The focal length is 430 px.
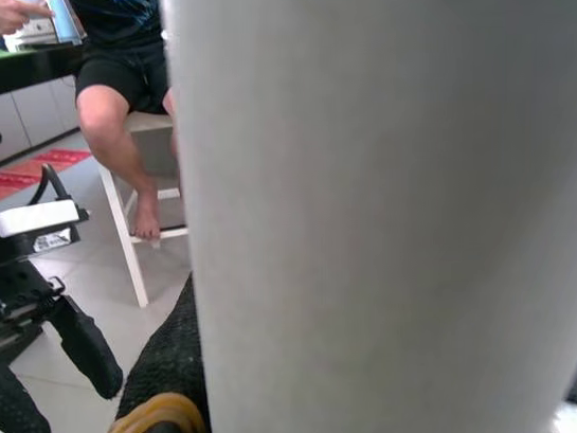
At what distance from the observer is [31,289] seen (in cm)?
25.3

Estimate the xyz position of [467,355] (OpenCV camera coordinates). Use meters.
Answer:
(0.022, 0.017, 0.053)

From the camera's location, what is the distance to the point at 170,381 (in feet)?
0.217

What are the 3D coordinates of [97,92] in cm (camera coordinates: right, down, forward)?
(-53.8, -34.9, 119.5)

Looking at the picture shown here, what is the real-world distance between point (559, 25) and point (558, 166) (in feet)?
0.045

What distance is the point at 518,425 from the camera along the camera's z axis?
0.201 feet

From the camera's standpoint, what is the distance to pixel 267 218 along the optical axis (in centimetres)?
5.0

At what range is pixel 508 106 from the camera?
0.042 m

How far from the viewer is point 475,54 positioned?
41 mm

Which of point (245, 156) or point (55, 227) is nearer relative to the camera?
point (245, 156)

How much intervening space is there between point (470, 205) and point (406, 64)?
0.64 inches

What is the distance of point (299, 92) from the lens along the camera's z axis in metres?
0.045

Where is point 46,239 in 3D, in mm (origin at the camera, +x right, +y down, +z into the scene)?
(-143, 14, 249)

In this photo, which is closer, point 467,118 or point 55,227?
point 467,118

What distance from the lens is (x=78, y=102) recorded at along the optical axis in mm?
1190

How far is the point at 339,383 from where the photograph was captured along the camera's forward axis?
0.056m

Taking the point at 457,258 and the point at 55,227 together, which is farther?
the point at 55,227

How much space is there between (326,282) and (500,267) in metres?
0.019

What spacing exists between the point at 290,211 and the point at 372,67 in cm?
1.8

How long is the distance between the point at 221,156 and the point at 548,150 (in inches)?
1.41
